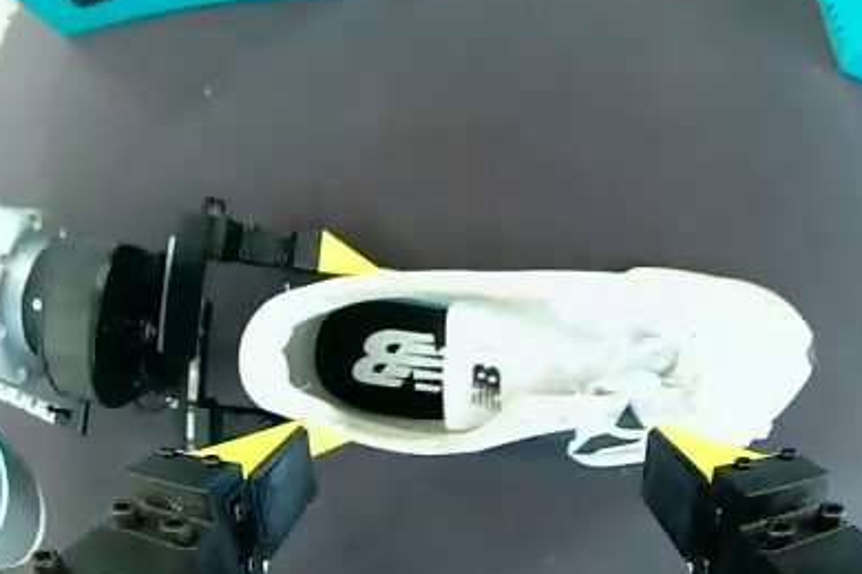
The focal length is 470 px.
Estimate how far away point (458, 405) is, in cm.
17.5
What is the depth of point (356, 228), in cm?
27.6
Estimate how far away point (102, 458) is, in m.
0.254
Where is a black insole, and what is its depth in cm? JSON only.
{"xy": [376, 347], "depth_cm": 22.5}
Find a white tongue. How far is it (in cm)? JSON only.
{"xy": [509, 349], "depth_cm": 17.7}
